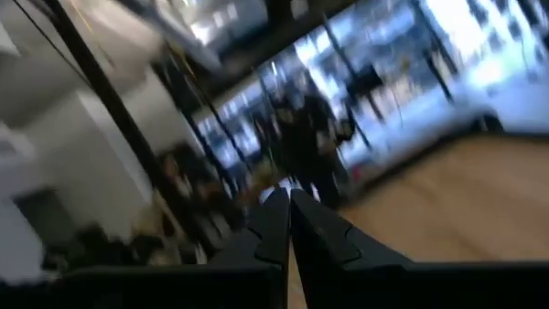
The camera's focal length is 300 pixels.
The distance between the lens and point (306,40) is 403 cm.
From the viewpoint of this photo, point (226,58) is 404 cm away.
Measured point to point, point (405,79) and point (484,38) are 95 cm apart.
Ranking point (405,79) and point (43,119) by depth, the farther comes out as point (405,79).
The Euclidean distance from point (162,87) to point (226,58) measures 96 cm.
